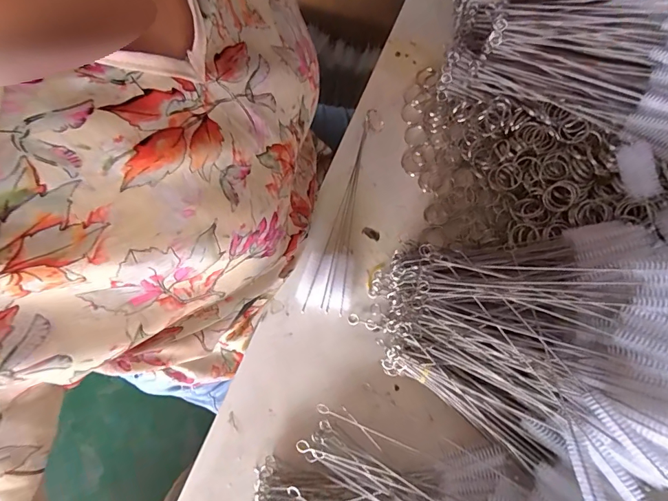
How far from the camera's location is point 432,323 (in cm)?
32.9

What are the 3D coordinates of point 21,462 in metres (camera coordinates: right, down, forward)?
(-0.161, 0.110, 0.213)

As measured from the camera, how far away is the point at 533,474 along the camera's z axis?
303mm

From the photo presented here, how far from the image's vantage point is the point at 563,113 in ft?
1.265

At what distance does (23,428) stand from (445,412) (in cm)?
30.6

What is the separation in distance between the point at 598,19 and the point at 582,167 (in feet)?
0.453

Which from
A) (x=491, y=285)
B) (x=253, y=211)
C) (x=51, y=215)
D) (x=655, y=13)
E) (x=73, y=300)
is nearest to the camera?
(x=51, y=215)

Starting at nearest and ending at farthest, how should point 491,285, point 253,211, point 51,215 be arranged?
point 51,215 → point 253,211 → point 491,285

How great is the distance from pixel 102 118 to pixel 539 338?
303 mm

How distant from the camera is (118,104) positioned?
0.561 feet

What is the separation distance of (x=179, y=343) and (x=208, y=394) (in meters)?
0.148

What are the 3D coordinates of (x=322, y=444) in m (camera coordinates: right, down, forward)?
(-0.010, 0.164, 0.346)

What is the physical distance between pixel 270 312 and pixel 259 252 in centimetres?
13.8

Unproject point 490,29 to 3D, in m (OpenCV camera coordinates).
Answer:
(0.163, -0.230, 0.424)

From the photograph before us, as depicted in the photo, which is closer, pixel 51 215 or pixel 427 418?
pixel 51 215

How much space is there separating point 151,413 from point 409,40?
104.6 centimetres

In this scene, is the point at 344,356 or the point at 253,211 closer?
the point at 253,211

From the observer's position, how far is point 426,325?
0.332 m

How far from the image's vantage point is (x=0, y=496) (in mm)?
209

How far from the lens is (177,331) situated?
0.320 meters

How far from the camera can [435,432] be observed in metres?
0.359

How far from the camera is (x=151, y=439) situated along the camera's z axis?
1024 mm

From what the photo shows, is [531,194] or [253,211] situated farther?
[531,194]
